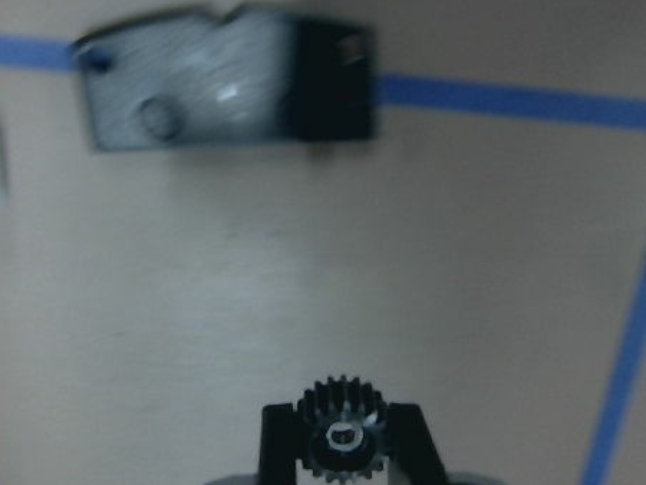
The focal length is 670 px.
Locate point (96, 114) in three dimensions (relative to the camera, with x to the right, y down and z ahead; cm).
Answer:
(-6.8, -3.9, 19.6)

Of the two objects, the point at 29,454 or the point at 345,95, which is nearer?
the point at 345,95

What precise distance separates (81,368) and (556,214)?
6.96 inches

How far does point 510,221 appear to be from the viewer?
0.755 ft

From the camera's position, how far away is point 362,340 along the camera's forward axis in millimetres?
245

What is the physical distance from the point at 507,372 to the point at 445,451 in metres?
0.041

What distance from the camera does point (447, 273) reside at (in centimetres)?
23.6

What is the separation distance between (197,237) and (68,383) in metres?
0.077

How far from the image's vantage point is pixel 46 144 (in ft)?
0.686

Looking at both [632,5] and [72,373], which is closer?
[632,5]

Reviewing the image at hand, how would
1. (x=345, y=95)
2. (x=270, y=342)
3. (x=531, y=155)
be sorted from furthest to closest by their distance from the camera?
(x=270, y=342) → (x=531, y=155) → (x=345, y=95)

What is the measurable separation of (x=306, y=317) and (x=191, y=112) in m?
0.085

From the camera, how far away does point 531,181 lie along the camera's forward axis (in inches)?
8.85

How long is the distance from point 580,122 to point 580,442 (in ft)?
0.421

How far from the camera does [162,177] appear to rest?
216 mm

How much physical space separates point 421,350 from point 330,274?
46mm

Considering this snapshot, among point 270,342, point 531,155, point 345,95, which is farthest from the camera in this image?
point 270,342

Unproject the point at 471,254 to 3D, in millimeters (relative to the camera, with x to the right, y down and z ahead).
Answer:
(51, 4, 234)

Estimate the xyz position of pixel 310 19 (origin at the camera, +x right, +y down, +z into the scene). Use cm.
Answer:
(-0.4, -6.5, 19.0)

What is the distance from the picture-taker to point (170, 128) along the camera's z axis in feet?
0.653

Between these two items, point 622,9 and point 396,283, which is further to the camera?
point 396,283

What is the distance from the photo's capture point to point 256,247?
0.747 ft

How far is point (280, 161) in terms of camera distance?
0.710 ft
